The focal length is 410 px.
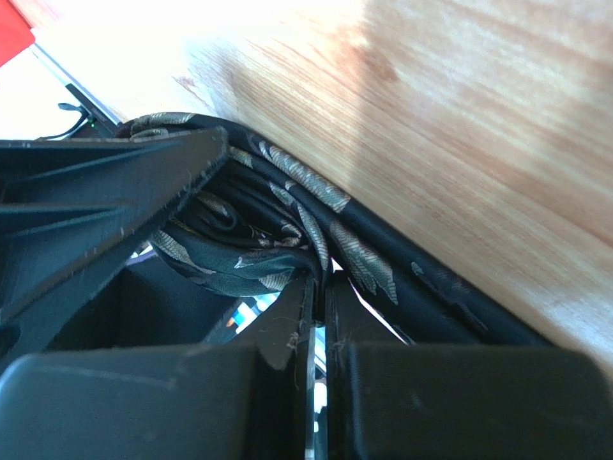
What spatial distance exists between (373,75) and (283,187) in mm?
63

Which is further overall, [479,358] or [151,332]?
[151,332]

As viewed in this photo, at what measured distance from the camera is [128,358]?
0.114 feet

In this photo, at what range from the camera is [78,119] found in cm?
56.3

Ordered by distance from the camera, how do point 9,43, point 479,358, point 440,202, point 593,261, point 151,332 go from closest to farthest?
point 479,358
point 593,261
point 440,202
point 151,332
point 9,43

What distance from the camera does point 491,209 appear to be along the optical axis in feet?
0.23

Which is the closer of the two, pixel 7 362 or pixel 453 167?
pixel 453 167

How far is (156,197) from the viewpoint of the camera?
121mm

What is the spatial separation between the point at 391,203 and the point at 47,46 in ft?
1.72

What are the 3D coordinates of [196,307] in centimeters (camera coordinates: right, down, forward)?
(-4.8, 3.4, 18.2)

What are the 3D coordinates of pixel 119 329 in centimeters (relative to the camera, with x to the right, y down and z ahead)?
(-8.4, 4.5, 18.9)

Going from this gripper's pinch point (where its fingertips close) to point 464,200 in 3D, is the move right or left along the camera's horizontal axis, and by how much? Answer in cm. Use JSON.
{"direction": "right", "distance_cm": 2.3}

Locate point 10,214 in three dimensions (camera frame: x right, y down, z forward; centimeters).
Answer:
(-8.3, -0.4, 11.9)

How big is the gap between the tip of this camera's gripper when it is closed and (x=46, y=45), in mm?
493

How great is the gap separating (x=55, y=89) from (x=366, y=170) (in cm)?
67.3

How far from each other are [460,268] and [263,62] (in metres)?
0.07

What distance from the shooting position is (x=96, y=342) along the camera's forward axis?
0.576 ft

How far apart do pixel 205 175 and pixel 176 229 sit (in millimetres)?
25

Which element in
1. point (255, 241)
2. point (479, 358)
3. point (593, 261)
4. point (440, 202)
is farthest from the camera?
point (255, 241)

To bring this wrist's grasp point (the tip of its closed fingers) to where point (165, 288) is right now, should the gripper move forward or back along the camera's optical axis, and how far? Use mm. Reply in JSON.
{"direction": "forward", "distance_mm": 41}

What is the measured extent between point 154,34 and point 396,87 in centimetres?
11.4

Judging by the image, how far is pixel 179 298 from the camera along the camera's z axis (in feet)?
0.61

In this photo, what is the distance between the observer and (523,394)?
3.1 centimetres

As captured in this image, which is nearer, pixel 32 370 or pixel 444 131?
pixel 32 370

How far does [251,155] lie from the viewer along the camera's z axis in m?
0.14

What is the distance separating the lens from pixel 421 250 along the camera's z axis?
0.10 meters

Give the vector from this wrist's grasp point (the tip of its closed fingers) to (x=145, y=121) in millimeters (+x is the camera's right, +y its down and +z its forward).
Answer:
(-69, -59, 14)
